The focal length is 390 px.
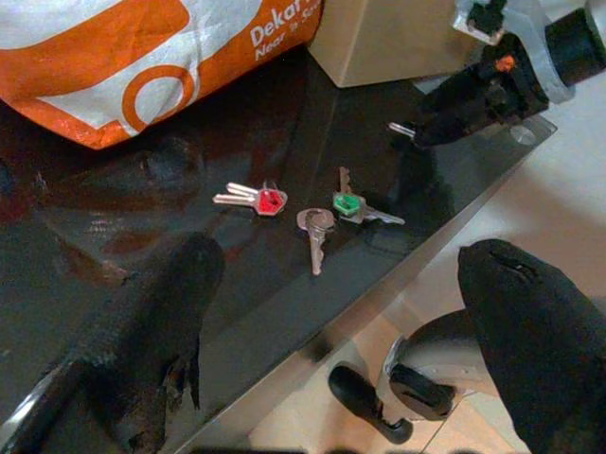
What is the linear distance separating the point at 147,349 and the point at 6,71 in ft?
0.81

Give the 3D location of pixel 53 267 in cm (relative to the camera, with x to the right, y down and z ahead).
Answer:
(-15.7, 2.4, 23.6)

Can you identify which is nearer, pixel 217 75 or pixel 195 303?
pixel 195 303

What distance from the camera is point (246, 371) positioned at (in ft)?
0.74

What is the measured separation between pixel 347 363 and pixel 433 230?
1.874 ft

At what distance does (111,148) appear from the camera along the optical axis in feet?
0.95

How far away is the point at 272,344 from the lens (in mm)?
236

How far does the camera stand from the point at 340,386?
77.5 cm

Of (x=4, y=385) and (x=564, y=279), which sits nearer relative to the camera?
(x=564, y=279)

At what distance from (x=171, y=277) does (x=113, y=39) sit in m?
0.22

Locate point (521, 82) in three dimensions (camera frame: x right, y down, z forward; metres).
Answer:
(0.143, -0.098, 0.255)

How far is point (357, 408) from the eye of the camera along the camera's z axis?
76.3 centimetres

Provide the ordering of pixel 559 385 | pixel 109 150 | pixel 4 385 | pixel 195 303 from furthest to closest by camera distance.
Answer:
pixel 109 150 > pixel 4 385 > pixel 195 303 > pixel 559 385

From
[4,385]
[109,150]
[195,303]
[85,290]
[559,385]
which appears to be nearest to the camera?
[559,385]

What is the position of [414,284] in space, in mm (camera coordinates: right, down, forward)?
(224, 117, 804)

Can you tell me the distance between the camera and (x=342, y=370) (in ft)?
2.59

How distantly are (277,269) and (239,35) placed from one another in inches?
7.19

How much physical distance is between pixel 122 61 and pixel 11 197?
0.12 m

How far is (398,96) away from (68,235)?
32.2 centimetres

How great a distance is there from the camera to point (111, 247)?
249 millimetres

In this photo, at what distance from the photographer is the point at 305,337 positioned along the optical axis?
0.797ft

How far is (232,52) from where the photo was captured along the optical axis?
299mm
